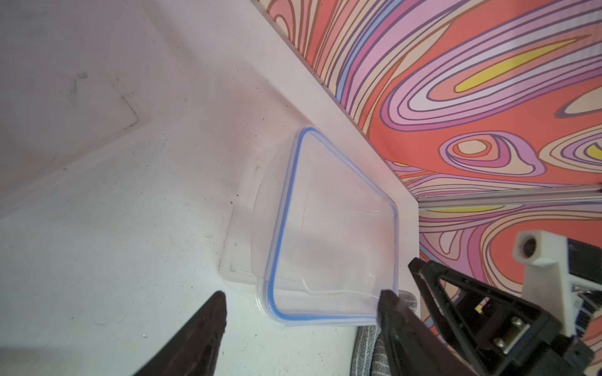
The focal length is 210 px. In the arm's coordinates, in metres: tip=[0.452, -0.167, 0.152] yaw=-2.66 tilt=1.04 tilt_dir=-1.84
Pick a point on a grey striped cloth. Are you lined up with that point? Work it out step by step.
Grey striped cloth: at (368, 361)
Going straight down, the gripper lands at: (186, 271)
Offset right in the picture ≈ 0.287 m
Offset up in the picture ≈ -0.160 m
Picture right, in the arm's axes = (cos(yaw), sin(yaw)) = (cos(-2.66), sin(-2.66)) = (-0.886, -0.463)
Picture up, in the arm's axes = (-sin(yaw), cos(yaw)) = (0.463, -0.886)
Move = offset right × picture right + offset up × picture up = 0.287 × (-0.886, -0.463) + (-0.160) × (0.463, -0.886) = (-0.328, 0.009) m
Target = tip + move = (0.452, -0.167) + (-0.328, 0.009) = (0.124, -0.158) m
Length of the move = √((-0.328)² + 0.009²) = 0.328 m
Lined up (within 0.02 m)? 0.328 ≥ 0.02, so no
